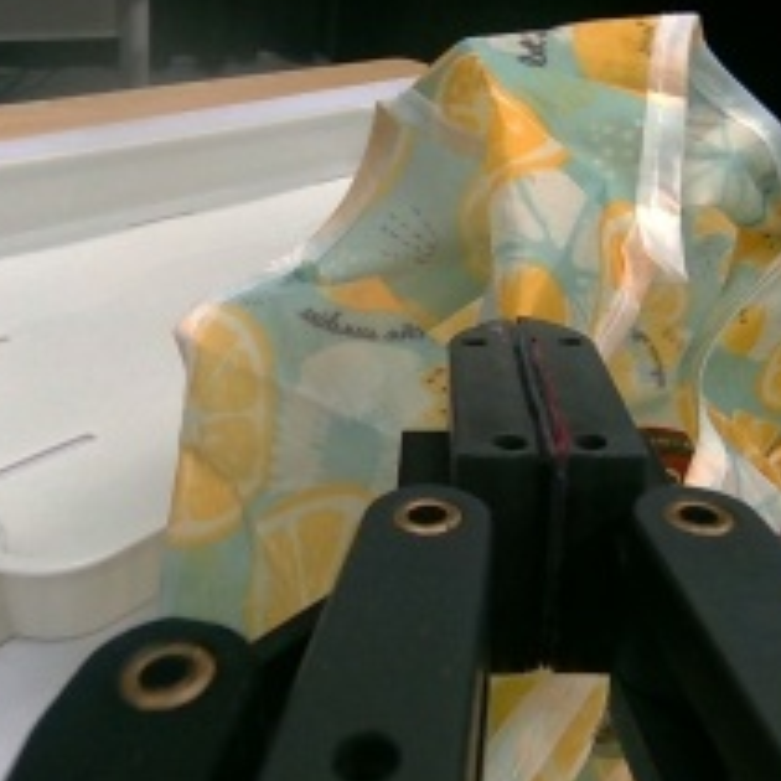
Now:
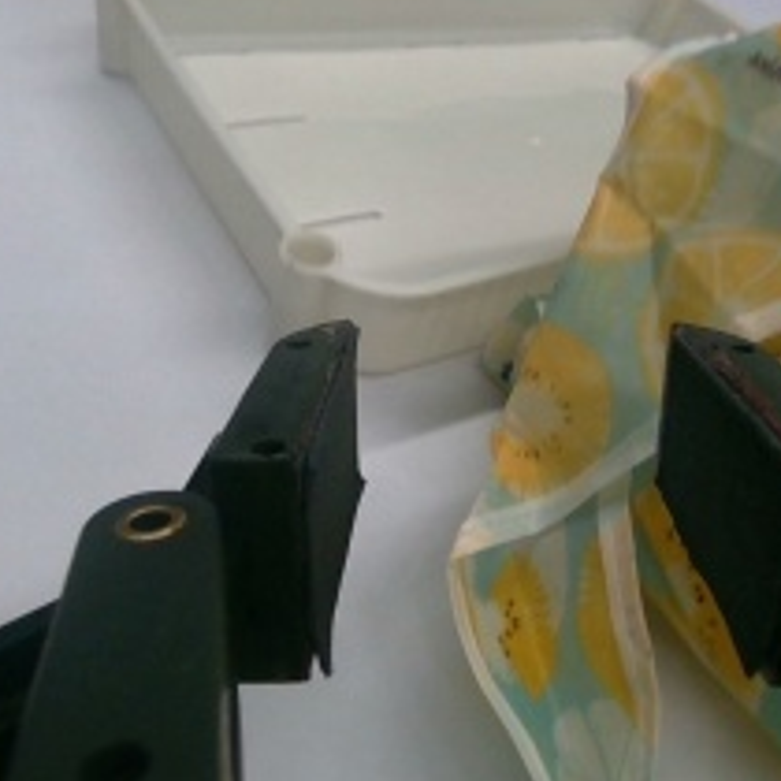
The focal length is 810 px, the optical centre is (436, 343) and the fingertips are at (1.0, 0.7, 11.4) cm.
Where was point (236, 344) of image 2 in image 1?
out of view
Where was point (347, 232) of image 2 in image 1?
[45, 473]
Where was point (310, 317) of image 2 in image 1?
out of view
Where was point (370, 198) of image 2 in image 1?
[80, 421]
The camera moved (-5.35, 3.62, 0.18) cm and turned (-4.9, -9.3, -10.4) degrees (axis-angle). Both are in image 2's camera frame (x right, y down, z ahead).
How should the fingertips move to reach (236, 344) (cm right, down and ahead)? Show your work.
Match in image 1: out of view, so can't triangulate
Estimated depth ~ 23.5 cm
Right of the camera = (x - centre x) * depth / focal length = (236 - 436) * 23.5 / 810 = -5.8 cm
Down from the camera = (y - centre y) * depth / focal length = (344 - 343) * 23.5 / 810 = 0.0 cm
Offset = (right, down, depth) - fingertips = (-5.8, 0.0, 23.5) - (1.0, 0.7, 11.4) = (-6.8, -0.7, 12.1) cm
Between the fingers? no
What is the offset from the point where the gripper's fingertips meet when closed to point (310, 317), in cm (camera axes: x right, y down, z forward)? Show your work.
Match in image 1: out of view, so can't triangulate
Estimated depth ~ 22.0 cm
Right of the camera = (x - centre x) * depth / focal length = (310 - 436) * 22.0 / 810 = -3.4 cm
Down from the camera = (y - centre y) * depth / focal length = (317 - 343) * 22.0 / 810 = -0.7 cm
Offset = (right, down, depth) - fingertips = (-3.4, -0.7, 22.0) - (1.0, 0.7, 11.4) = (-4.4, -1.4, 10.6) cm
Between the fingers? no
